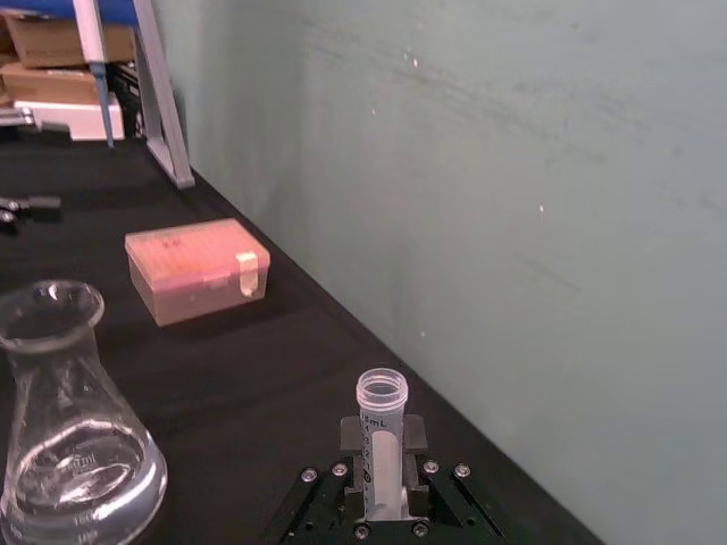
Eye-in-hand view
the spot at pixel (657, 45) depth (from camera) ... 50.5 centimetres.
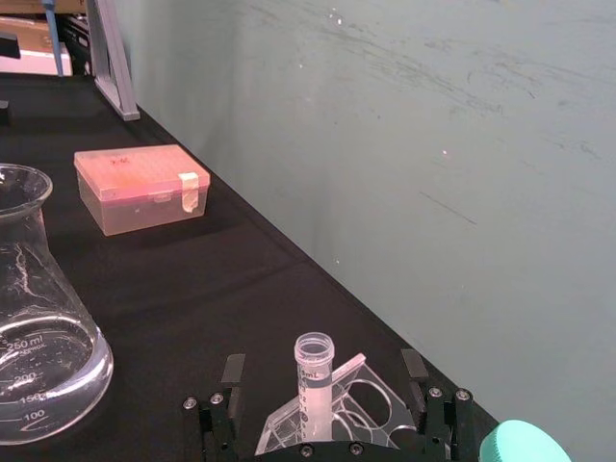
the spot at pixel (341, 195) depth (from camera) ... 85.0 centimetres.
